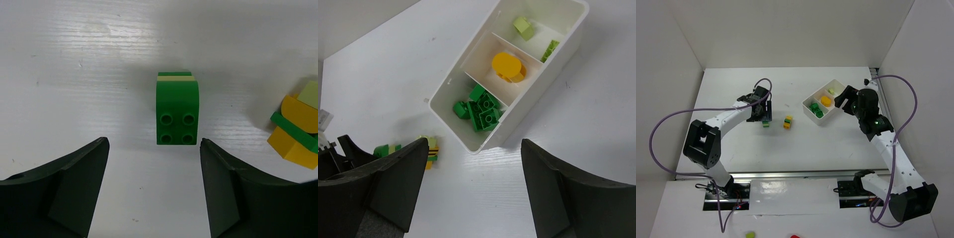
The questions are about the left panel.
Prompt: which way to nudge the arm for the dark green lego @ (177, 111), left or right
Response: right

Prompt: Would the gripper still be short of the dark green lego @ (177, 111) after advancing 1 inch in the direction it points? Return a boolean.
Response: false

